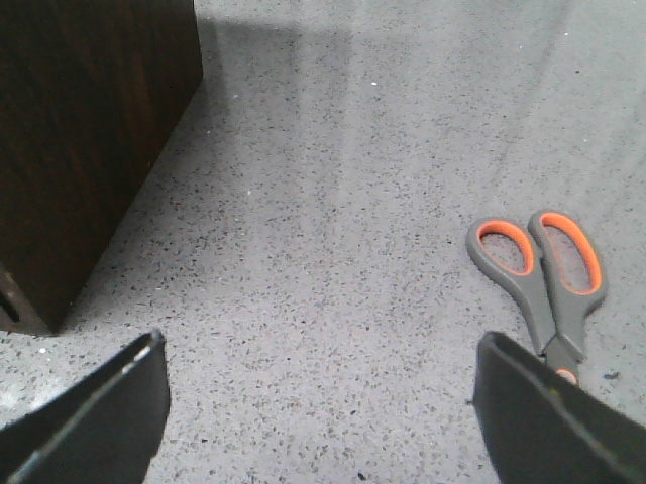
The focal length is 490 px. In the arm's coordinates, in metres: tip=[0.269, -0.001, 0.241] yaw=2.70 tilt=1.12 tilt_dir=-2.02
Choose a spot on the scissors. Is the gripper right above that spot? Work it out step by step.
Scissors: at (555, 310)
Spot straight below the gripper: below the image
Gap right in the image ≈ 0.128 m
Gap up in the image ≈ 0.096 m
Image right, in the arm's axes = (cos(yaw), sin(yaw)) = (cos(2.70), sin(2.70)) = (-0.904, 0.427)
Image up, in the arm's axes = (-sin(yaw), cos(yaw)) = (-0.427, -0.904)
Move = gap right × image right + gap up × image up = 0.128 × (-0.904, 0.427) + 0.096 × (-0.427, -0.904) = (-0.157, -0.032) m
Goal = tip + move = (0.269, -0.001) + (-0.157, -0.032) = (0.112, -0.033) m
Length of the move = √((-0.157)² + (-0.032)²) = 0.160 m
Lined up (within 0.02 m)? 0.160 ≥ 0.02, so no
